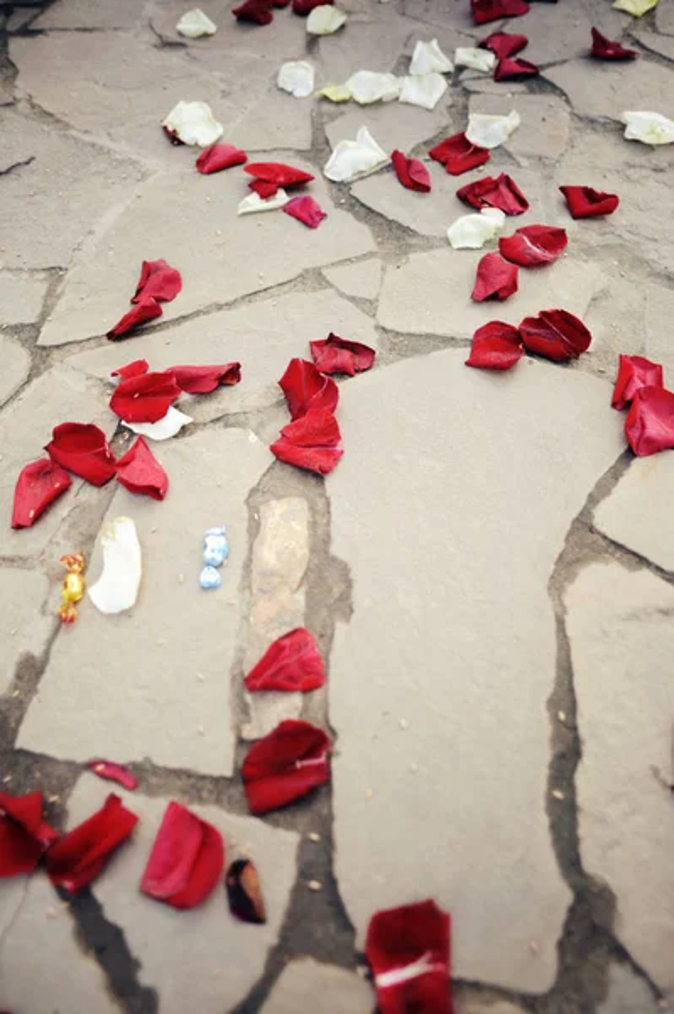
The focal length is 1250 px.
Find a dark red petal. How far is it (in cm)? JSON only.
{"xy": [90, 845], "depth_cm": 55.9}
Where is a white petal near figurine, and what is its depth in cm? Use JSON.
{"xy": [119, 568], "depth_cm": 64.8}
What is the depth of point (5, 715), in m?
0.609
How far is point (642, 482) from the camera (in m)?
0.677
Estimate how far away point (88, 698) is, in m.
0.607
